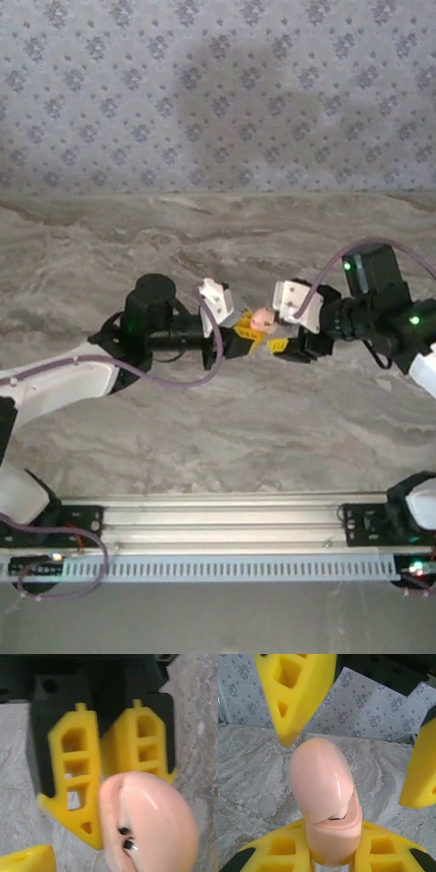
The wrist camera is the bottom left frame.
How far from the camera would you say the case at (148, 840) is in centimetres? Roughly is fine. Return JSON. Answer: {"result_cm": 9}
